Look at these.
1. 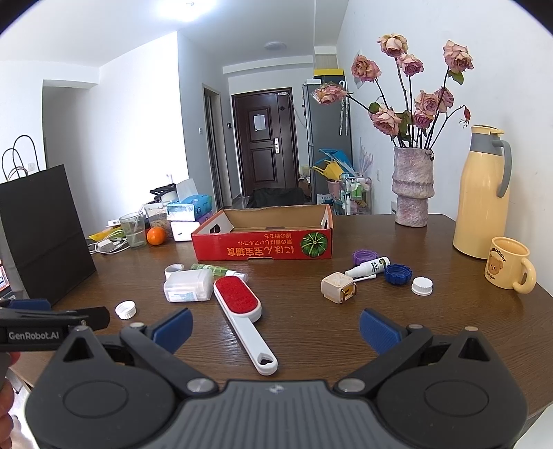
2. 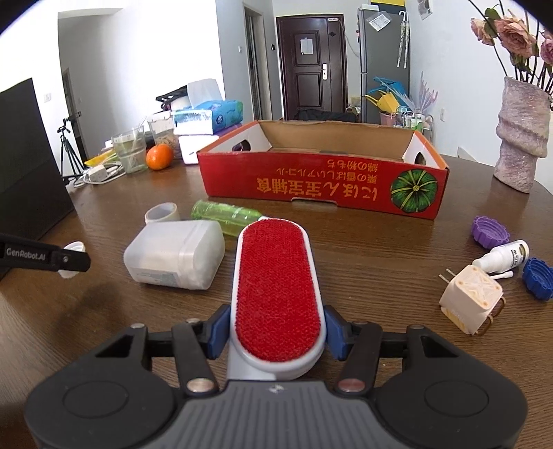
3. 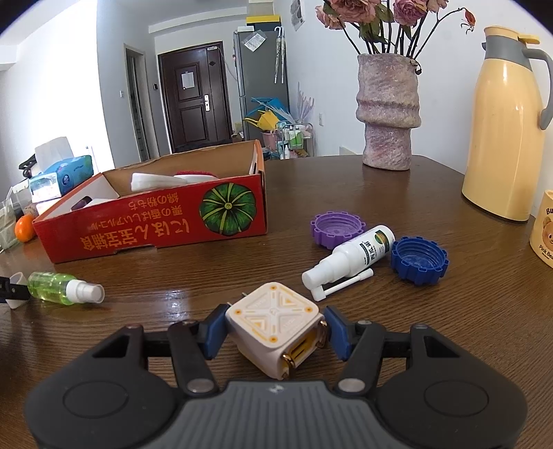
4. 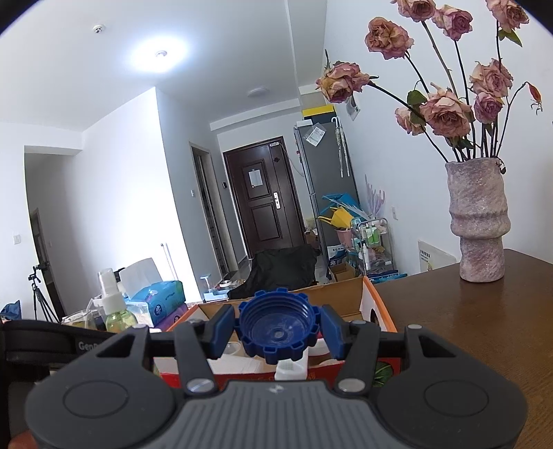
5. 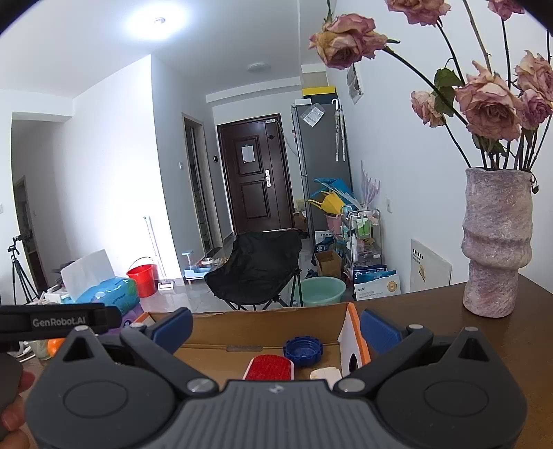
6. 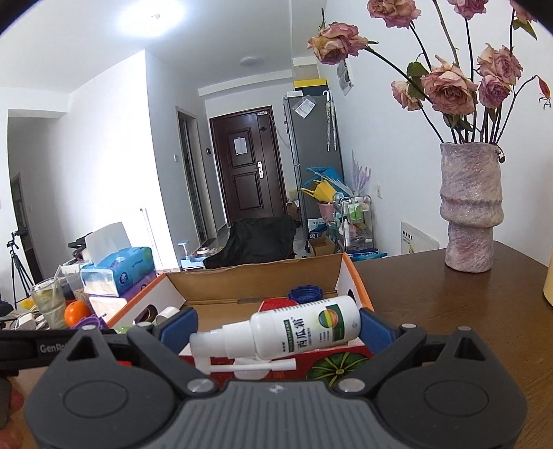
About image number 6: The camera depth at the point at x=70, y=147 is two hundred twenty-nine centimetres.
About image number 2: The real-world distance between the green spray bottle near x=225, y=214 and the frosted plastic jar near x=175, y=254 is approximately eight centimetres.
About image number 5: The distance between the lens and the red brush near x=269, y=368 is twenty-seven centimetres.
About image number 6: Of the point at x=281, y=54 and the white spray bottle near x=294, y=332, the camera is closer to the white spray bottle near x=294, y=332.
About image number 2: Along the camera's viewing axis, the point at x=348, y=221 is twenty-nine centimetres out.
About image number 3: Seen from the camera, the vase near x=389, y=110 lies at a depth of thirty-nine centimetres.
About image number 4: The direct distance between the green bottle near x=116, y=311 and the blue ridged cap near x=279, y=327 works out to fifteen centimetres.
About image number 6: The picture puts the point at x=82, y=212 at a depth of two hundred fifty-five centimetres.
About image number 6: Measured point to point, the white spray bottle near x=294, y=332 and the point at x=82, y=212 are three hundred fifty centimetres apart.
